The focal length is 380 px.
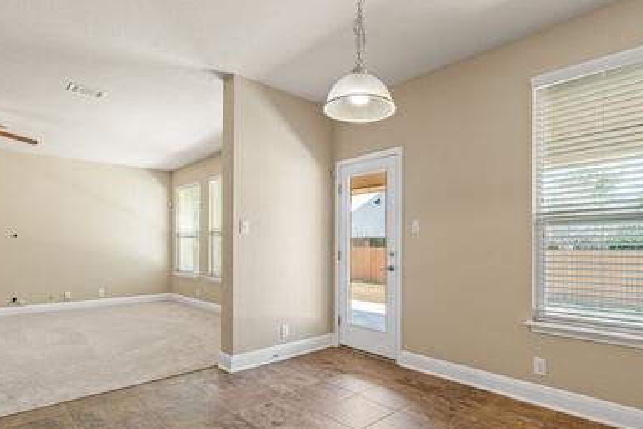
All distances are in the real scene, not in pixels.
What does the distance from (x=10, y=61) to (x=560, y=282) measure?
198 inches

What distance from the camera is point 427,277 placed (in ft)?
11.5

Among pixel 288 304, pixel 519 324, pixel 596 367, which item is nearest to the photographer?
pixel 596 367

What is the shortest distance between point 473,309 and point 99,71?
410 cm

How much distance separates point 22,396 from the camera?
316cm

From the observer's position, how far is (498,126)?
308 cm

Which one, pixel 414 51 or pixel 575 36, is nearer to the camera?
pixel 575 36

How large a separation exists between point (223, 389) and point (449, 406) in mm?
1875

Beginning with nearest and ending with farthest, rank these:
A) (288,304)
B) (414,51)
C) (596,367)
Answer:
(596,367)
(414,51)
(288,304)

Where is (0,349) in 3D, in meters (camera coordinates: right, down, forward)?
(-3.64, 1.59, 4.58)

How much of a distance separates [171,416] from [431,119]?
10.8ft

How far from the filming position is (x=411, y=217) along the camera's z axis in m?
3.70

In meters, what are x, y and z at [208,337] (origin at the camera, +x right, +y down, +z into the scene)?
(-1.45, 1.65, 5.01)

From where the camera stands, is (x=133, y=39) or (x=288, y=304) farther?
(x=288, y=304)

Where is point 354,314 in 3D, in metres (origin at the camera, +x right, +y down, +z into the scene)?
(0.41, 1.18, 4.28)

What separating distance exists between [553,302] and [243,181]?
2941 mm

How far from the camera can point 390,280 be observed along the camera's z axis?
3830mm

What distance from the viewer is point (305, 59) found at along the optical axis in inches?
140

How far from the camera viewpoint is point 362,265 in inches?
166

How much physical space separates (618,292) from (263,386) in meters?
2.84

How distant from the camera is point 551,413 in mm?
2476

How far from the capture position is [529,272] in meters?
2.77

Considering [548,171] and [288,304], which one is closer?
[548,171]
